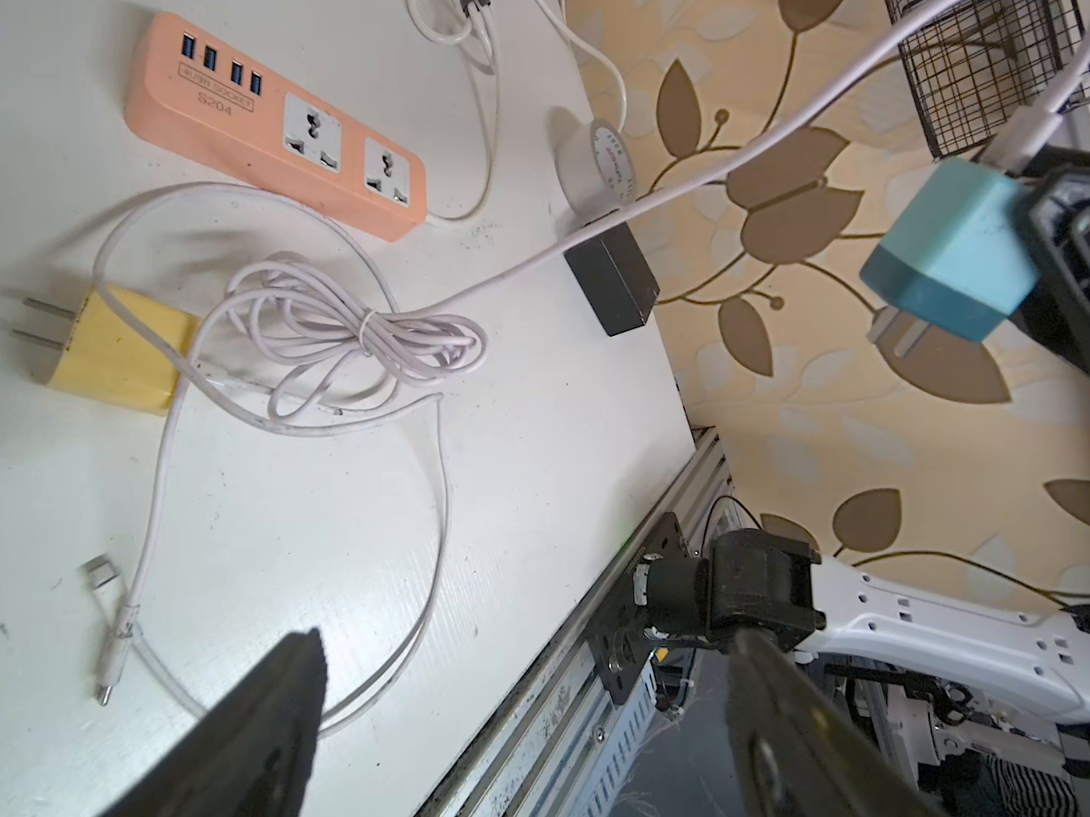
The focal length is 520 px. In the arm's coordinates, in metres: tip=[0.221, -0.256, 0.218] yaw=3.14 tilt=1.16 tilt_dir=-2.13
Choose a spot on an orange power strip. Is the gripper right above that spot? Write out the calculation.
Orange power strip: at (209, 105)
Where the gripper would land: (145, 637)
Offset right in the image ≈ -0.041 m (measured parallel to the ground, though from here the point appears right of the landing spot)
Offset up in the image ≈ 0.217 m
Image right, in the arm's axes = (cos(yaw), sin(yaw)) = (cos(3.14), sin(3.14)) = (-1.000, 0.002)
Image up, in the arm's axes = (-sin(yaw), cos(yaw)) = (-0.002, -1.000)
Move = offset right × image right + offset up × image up = -0.041 × (-1.000, 0.002) + 0.217 × (-0.002, -1.000) = (0.041, -0.217) m
Target = tip + move = (0.221, -0.256) + (0.041, -0.217) = (0.262, -0.473) m
Distance to move = √(0.041² + (-0.217)²) = 0.221 m
Lined up (within 0.02 m)? 0.221 ≥ 0.02, so no
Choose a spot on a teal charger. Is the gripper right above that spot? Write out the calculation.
Teal charger: at (950, 267)
Where the gripper would land: (145, 637)
Offset right in the image ≈ 0.123 m
Offset up in the image ≈ 0.106 m
Image right, in the arm's axes = (cos(yaw), sin(yaw)) = (cos(3.14), sin(3.14)) = (-1.000, 0.002)
Image up, in the arm's axes = (-sin(yaw), cos(yaw)) = (-0.002, -1.000)
Move = offset right × image right + offset up × image up = 0.123 × (-1.000, 0.002) + 0.106 × (-0.002, -1.000) = (-0.123, -0.106) m
Target = tip + move = (0.221, -0.256) + (-0.123, -0.106) = (0.098, -0.362) m
Distance to move = √((-0.123)² + (-0.106)²) = 0.162 m
Lined up (within 0.02 m)? 0.162 ≥ 0.02, so no
